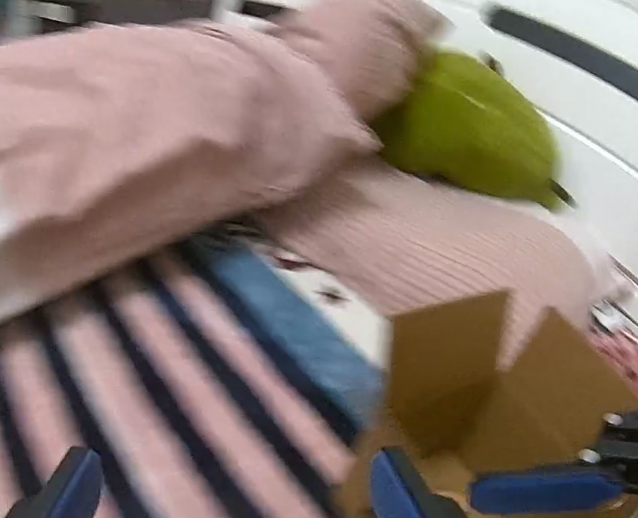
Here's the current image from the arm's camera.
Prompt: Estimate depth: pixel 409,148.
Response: The camera is 70 cm from pixel 409,148.

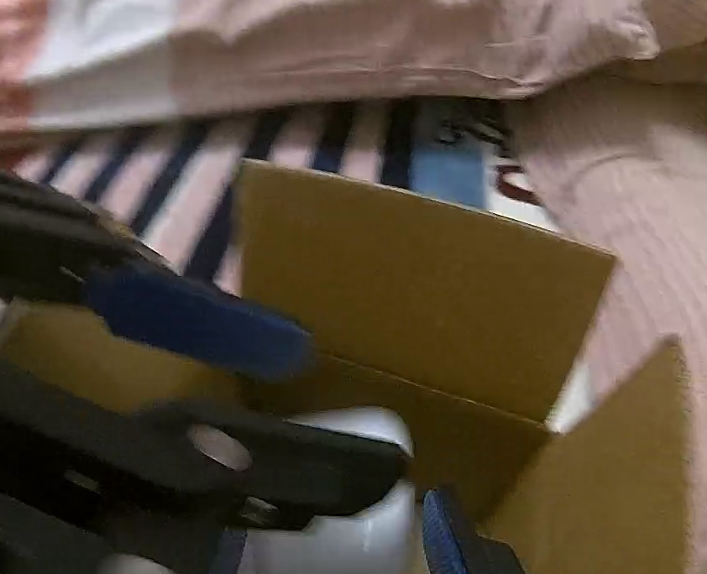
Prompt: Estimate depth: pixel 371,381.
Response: The camera is 19 cm from pixel 371,381.

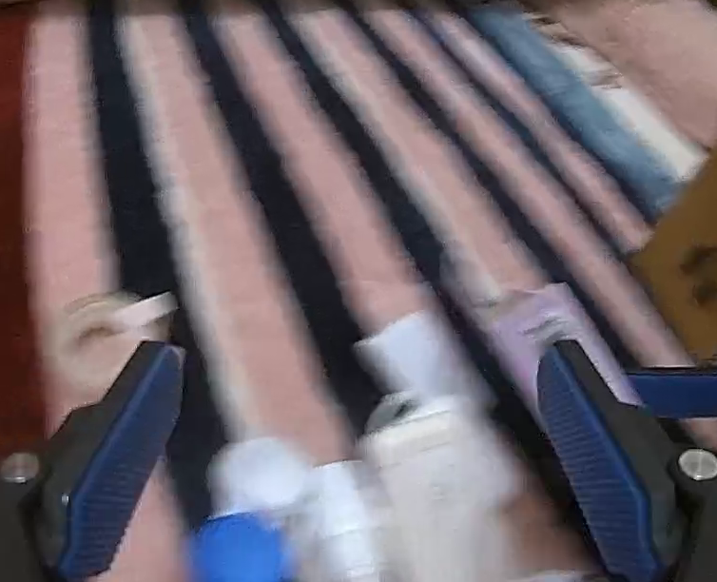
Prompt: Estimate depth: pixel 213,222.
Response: The camera is 26 cm from pixel 213,222.

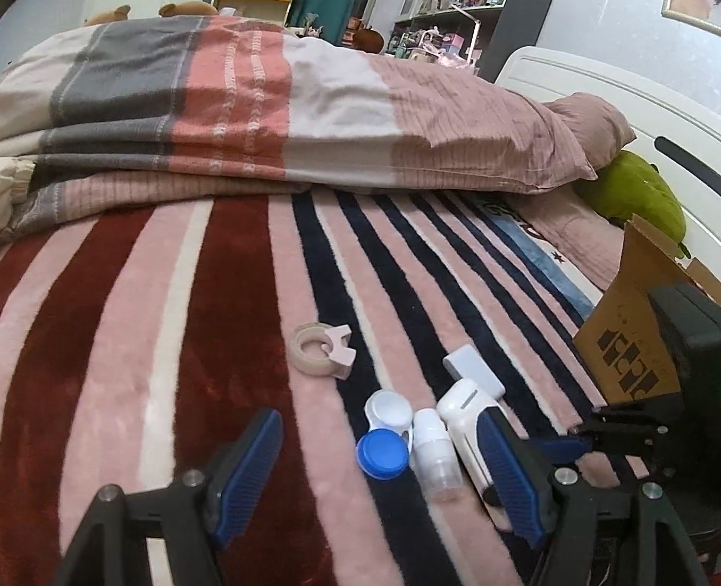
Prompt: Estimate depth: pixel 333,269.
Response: The camera is 32 cm from pixel 333,269.

